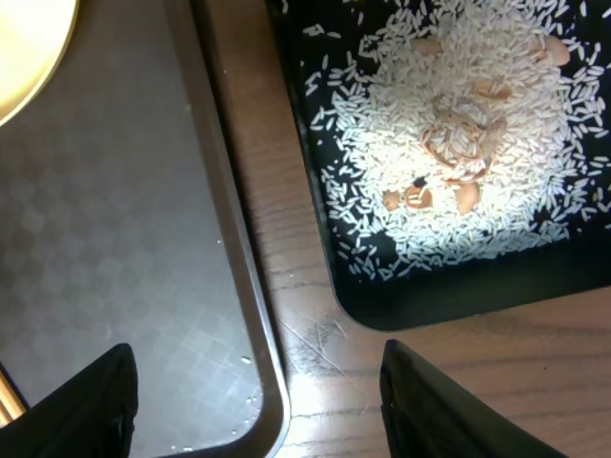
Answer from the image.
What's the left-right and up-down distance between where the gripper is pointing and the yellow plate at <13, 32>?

left 120 mm and up 75 mm

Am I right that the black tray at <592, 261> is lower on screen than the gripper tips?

no

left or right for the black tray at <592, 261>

right

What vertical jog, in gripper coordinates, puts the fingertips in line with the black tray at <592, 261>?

down 28 mm

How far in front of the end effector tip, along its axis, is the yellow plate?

~155 mm

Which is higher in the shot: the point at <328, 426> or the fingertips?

the fingertips

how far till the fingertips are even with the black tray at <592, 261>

~106 mm

